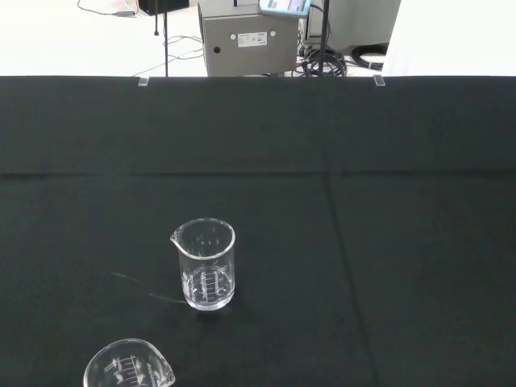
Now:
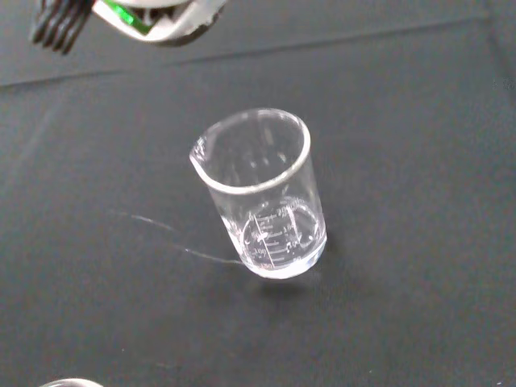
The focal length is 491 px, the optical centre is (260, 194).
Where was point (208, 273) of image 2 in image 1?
[165, 307]
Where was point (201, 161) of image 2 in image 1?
[177, 240]
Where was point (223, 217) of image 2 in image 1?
[183, 272]
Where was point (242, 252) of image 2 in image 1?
[189, 294]
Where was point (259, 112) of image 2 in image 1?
[210, 219]
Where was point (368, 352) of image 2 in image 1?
[254, 346]
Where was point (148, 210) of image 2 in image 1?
[124, 269]
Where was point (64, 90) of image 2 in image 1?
[51, 184]
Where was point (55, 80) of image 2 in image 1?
[43, 175]
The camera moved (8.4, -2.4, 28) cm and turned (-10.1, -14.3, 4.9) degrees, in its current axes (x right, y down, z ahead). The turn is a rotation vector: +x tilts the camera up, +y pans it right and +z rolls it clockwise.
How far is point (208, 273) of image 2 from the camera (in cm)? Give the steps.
Same point in image 1: (165, 307)
Lens distortion: small
Without the rotation = (165, 307) rotated by (10.1, 14.3, -4.9) degrees = (296, 219)
Parallax in x = 296 − 208 = 88 px
Pixels from centre = 296 − 260 = 36 px
Depth = (focal length × move right − pixels from centre × move ahead) ÷ parallax = (491 × 8.4 − 36 × 28) ÷ 88 = (4124.4 − 1008) ÷ 88 = 3116.4 ÷ 88 = 35.4 cm
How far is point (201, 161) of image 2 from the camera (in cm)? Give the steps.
Same point in image 1: (177, 240)
Lens distortion: small
Without the rotation = (177, 240) rotated by (10.1, 14.3, -4.9) degrees = (301, 154)
Parallax in x = 301 − 201 = 100 px
Pixels from centre = 301 − 260 = 41 px
Depth = (focal length × move right − pixels from centre × move ahead) ÷ parallax = (491 × 8.4 − 41 × 28) ÷ 100 = (4124.4 − 1148) ÷ 100 = 2976.4 ÷ 100 = 29.8 cm
